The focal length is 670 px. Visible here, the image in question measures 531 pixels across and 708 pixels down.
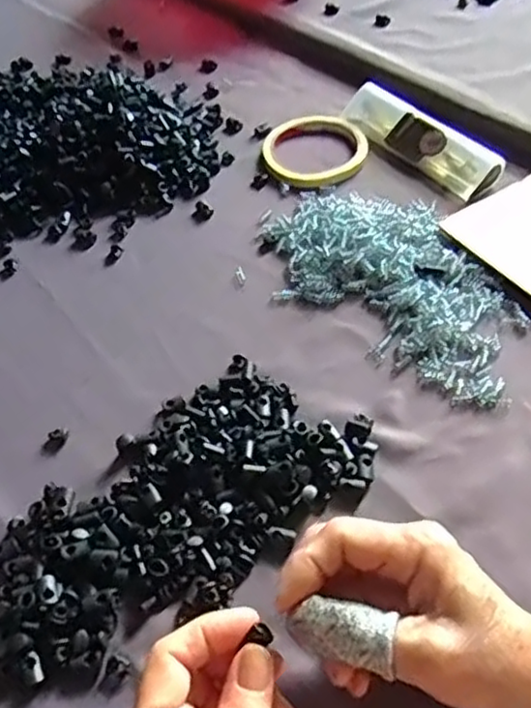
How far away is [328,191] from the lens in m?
0.549

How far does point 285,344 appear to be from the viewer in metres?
0.453

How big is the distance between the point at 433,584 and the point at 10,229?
411 millimetres

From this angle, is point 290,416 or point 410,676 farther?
point 290,416

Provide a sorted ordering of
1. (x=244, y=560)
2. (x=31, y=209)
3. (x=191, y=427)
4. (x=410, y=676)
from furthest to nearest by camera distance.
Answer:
(x=31, y=209), (x=191, y=427), (x=244, y=560), (x=410, y=676)

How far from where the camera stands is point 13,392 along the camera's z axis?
431 millimetres

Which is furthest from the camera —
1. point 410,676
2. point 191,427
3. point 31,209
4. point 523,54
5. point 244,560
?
point 523,54

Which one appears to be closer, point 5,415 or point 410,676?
point 410,676

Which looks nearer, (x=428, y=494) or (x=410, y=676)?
(x=410, y=676)

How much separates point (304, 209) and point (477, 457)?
24.2cm

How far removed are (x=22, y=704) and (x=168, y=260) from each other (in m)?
0.301

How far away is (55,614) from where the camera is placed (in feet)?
1.101

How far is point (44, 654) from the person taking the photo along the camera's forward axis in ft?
1.083

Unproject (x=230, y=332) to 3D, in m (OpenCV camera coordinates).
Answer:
(-0.024, -0.015, 0.460)

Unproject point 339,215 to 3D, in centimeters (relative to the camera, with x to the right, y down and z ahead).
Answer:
(5.8, -10.9, 51.8)

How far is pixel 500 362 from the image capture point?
1.448 feet

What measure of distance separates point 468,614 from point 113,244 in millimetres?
364

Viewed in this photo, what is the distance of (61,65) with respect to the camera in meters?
0.690

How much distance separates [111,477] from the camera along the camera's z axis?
0.387 meters

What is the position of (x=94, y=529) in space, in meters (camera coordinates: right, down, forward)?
(-0.091, 0.093, 0.362)

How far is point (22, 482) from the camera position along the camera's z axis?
390mm

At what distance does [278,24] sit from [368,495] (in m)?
0.558

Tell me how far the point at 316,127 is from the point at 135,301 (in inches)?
10.13
